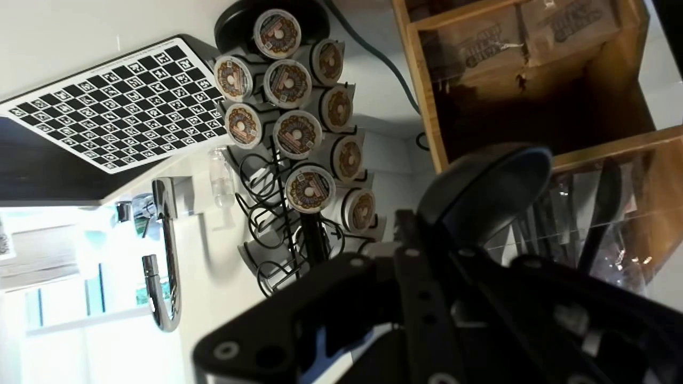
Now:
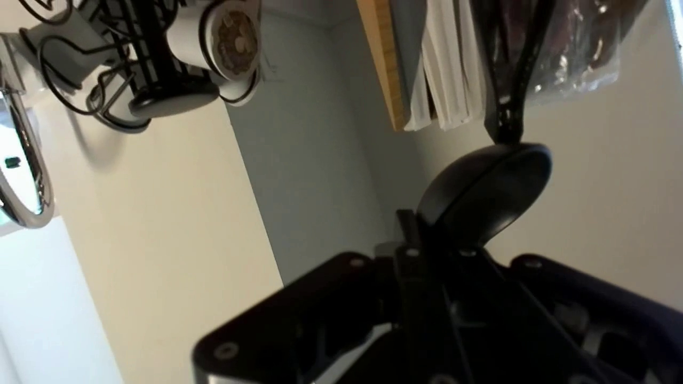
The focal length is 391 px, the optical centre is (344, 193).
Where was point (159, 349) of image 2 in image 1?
out of view
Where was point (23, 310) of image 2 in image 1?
out of view
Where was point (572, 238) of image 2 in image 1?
out of view
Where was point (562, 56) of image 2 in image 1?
hidden
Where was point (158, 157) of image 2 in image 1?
hidden
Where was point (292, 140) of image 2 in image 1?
hidden
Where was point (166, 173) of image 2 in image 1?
hidden
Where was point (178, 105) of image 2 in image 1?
hidden
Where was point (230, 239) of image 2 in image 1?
hidden
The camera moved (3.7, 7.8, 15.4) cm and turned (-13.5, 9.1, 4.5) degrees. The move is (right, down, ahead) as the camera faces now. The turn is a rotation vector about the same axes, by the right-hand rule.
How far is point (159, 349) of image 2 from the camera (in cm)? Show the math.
In image 1: out of view, so can't triangulate
Estimated depth: about 87.2 cm
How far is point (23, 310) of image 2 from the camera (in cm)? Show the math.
In image 1: out of view, so can't triangulate
Estimated depth: about 138.3 cm
